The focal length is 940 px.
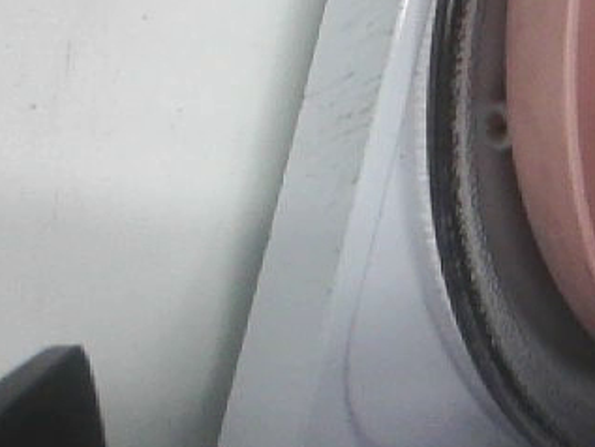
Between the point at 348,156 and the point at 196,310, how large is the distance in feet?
0.192

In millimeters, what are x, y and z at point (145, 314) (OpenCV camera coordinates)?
(-35, 21, 225)

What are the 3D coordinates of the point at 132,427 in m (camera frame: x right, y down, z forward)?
(-0.038, 0.047, 0.230)

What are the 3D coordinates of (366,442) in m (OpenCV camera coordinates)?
(0.016, 0.049, 0.214)

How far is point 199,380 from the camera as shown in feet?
0.780

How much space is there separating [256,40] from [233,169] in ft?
0.103

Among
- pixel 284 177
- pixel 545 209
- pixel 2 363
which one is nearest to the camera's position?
pixel 2 363

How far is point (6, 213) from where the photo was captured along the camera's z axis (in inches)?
7.93

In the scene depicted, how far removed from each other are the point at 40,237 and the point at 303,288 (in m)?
0.056

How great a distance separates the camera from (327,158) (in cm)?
20.5

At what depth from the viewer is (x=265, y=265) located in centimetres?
21.6

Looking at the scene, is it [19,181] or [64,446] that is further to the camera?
[19,181]

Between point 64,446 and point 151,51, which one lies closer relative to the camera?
point 64,446

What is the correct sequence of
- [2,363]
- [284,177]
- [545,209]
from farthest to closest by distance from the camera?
[284,177] → [545,209] → [2,363]

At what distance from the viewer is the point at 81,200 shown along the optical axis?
0.687 ft

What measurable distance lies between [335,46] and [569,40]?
5.9cm

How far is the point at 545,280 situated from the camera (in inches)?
8.86

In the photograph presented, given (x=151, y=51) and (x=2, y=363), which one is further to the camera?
(x=151, y=51)

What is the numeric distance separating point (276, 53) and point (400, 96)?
0.043 m

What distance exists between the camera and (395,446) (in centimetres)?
22.0

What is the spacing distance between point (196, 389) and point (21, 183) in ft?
0.225

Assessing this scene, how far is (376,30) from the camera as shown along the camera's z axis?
198 millimetres

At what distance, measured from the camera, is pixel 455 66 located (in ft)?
0.647
